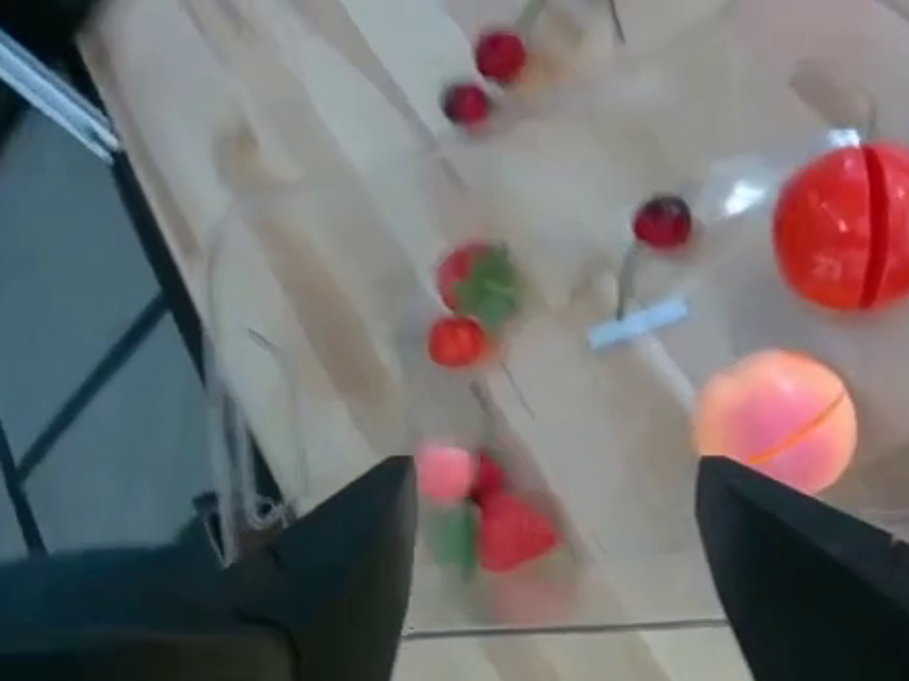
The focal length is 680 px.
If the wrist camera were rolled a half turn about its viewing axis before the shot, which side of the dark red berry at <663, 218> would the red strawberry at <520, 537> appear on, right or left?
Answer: right
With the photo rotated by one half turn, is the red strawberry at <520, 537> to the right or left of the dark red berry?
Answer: right
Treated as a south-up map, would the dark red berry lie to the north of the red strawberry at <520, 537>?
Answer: no
